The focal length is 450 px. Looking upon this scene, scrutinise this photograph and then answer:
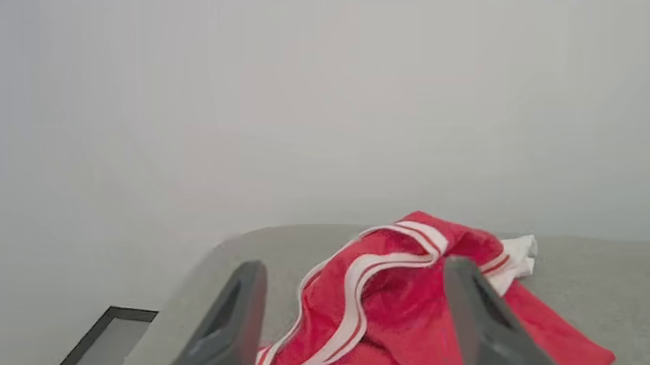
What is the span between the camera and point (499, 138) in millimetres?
512

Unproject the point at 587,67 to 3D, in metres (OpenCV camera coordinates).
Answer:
(0.275, -0.122, 0.460)

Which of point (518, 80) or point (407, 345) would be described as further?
point (518, 80)

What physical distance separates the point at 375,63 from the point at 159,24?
25.7 centimetres

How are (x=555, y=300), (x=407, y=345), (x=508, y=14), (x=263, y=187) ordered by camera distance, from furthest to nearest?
(x=263, y=187) → (x=508, y=14) → (x=555, y=300) → (x=407, y=345)

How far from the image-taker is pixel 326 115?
54.8 cm

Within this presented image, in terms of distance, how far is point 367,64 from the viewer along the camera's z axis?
51.1 centimetres

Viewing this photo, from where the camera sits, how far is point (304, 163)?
0.582 meters

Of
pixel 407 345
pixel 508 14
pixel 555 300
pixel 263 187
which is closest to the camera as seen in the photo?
pixel 407 345

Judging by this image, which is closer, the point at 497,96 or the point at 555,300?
the point at 555,300

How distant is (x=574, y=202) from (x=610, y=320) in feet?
0.748

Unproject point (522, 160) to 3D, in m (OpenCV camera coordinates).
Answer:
(0.230, -0.026, 0.516)

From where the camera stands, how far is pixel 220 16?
528 mm

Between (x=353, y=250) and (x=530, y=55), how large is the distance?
316 millimetres

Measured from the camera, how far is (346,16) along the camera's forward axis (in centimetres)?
49.4

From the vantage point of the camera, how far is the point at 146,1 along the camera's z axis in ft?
1.765

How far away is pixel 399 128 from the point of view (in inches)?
20.98

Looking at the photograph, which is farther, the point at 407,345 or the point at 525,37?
the point at 525,37

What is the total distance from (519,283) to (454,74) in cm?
23.9

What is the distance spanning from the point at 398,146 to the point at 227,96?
0.716 ft

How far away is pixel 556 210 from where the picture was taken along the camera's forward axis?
1.741 feet

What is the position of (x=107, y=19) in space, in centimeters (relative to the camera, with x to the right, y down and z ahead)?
(-25.8, -19.3, 55.7)
